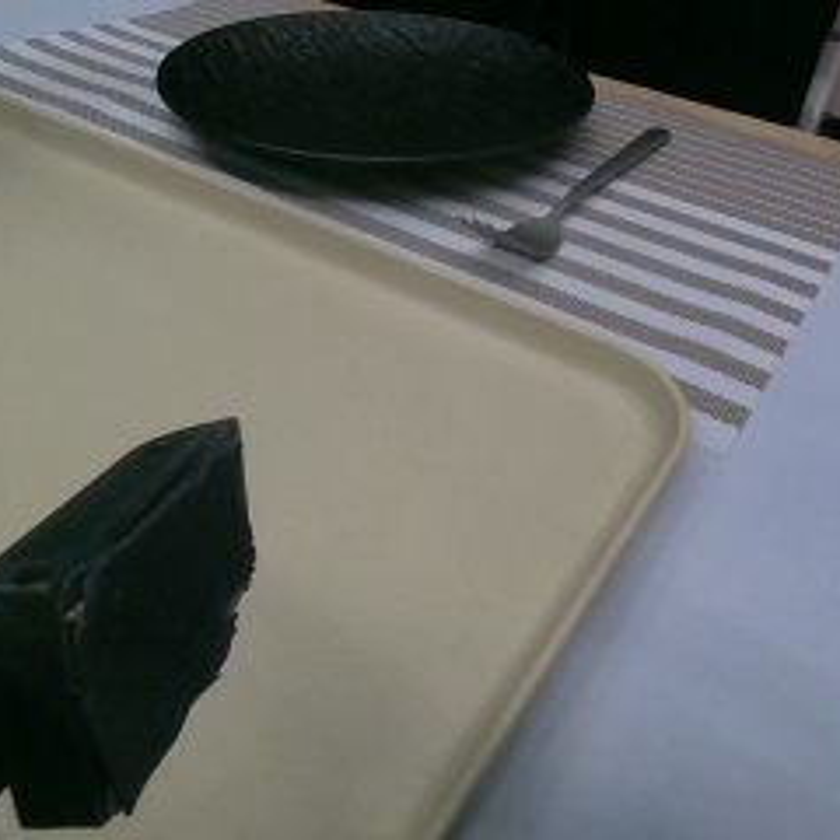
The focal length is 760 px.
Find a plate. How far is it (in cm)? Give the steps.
Location: (316, 85)
Edges: (159, 87), (589, 87)
Size in the image = 589 - 159 = 430 px
Physical size ≈ 20.2 cm
Depth = focal length · physical size / size in the image = 760 · 20.2 / 430 = 35.7 cm
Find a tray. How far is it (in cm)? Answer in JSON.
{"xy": [36, 299], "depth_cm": 24.8}
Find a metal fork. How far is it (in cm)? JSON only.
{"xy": [533, 236], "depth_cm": 30.1}
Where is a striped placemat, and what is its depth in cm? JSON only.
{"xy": [691, 264], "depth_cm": 30.2}
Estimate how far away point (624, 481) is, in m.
0.207
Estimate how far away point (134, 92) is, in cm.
38.8
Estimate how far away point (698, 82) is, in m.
2.046
